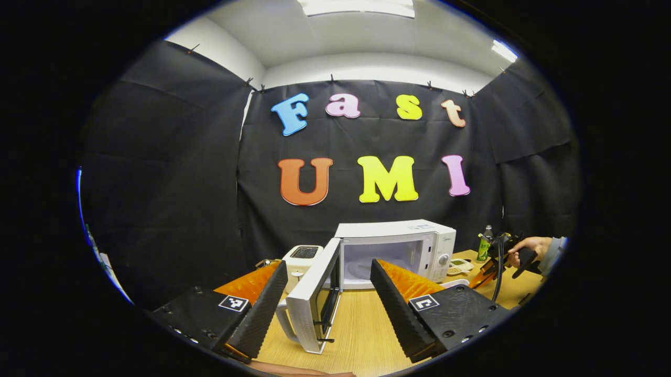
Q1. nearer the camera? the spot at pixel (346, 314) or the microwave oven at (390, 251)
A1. The spot at pixel (346, 314)

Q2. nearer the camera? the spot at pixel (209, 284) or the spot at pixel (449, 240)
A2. The spot at pixel (449, 240)

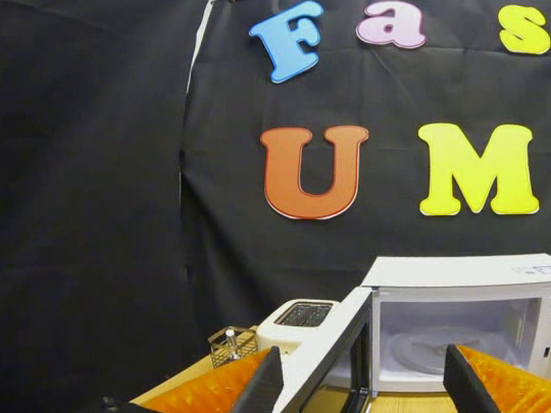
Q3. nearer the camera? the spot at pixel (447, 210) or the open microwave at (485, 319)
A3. The open microwave at (485, 319)

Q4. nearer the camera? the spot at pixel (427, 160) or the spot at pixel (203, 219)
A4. The spot at pixel (427, 160)

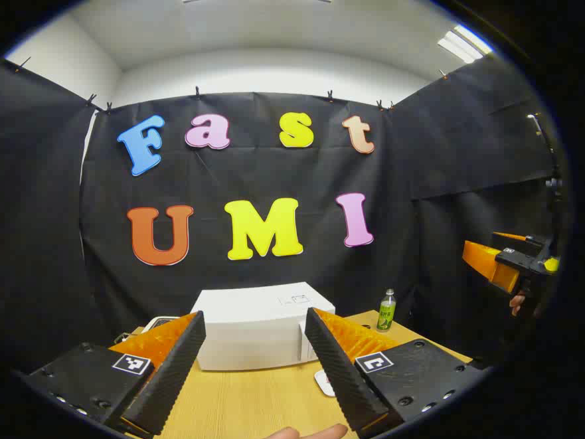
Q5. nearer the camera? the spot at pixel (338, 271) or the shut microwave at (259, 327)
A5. The shut microwave at (259, 327)

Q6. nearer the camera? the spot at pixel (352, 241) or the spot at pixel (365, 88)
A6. The spot at pixel (352, 241)

